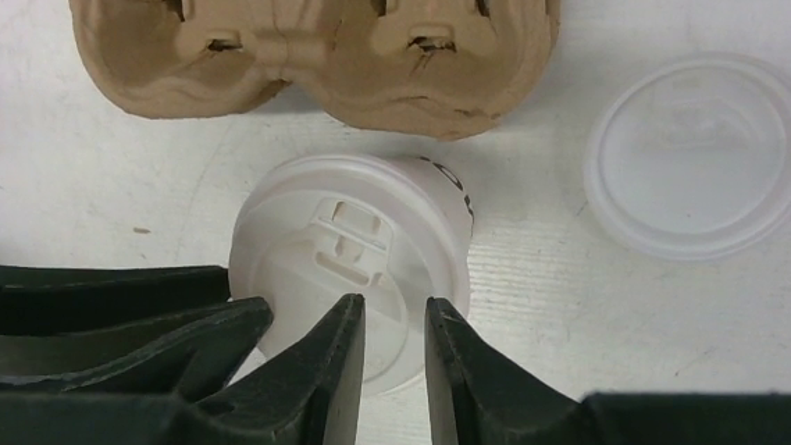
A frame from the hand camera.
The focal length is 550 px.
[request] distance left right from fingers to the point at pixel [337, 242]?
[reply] left by 0.7 in
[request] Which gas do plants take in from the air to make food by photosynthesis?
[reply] Plants take in carbon dioxide.
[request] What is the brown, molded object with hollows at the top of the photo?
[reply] It looks like part of a molded cardboard carton or tray.
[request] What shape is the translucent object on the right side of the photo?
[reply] It is round.
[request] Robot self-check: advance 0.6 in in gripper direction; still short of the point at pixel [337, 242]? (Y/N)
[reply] Y
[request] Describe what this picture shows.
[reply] Black gripper fingers are around a white plastic container on a pale surface, with a brown molded carton above it and a translucent round lid-like object to the right.
